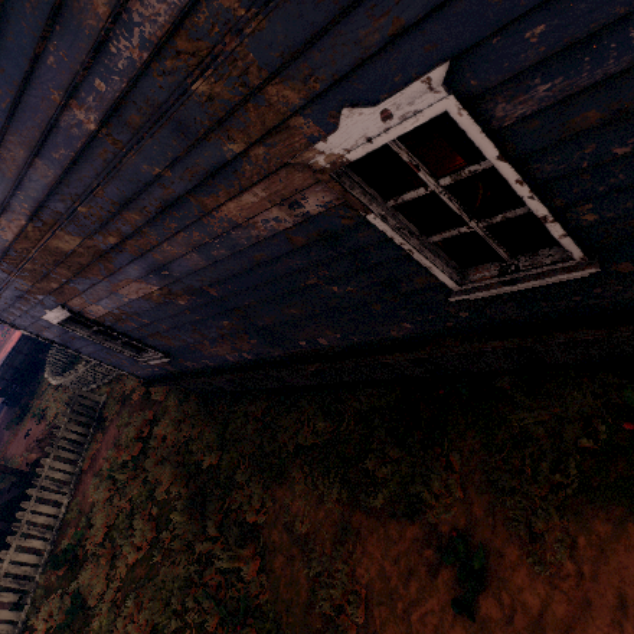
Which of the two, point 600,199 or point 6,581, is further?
point 6,581

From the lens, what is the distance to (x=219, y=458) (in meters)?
8.52

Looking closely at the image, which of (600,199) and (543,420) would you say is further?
(543,420)

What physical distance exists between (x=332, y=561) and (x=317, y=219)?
4.33 m

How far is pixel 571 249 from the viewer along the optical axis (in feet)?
8.56

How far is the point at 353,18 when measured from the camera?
1.73 meters

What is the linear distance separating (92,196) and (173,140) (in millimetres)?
1203

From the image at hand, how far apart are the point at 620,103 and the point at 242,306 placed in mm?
3724

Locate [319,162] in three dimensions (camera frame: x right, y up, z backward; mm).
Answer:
(16, 882, -2507)

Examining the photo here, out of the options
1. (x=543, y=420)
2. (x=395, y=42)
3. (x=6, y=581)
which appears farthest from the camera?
(x=6, y=581)

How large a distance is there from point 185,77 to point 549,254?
7.75ft

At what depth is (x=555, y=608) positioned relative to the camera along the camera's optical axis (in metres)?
3.81

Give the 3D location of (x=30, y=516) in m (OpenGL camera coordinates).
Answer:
(-6.56, -4.48, -11.70)

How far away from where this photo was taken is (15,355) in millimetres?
21818

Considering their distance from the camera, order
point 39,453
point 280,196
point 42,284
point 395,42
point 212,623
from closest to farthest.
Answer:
1. point 395,42
2. point 280,196
3. point 42,284
4. point 212,623
5. point 39,453

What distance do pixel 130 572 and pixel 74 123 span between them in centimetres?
821

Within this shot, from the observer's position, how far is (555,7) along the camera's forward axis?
4.91ft

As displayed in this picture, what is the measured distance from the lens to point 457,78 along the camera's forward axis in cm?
185

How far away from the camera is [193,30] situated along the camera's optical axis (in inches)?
78.3

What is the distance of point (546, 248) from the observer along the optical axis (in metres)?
2.83

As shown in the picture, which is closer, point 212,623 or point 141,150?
point 141,150

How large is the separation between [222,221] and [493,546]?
376 cm

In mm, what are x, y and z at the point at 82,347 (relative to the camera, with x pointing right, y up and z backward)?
(-3994, -462, -8281)
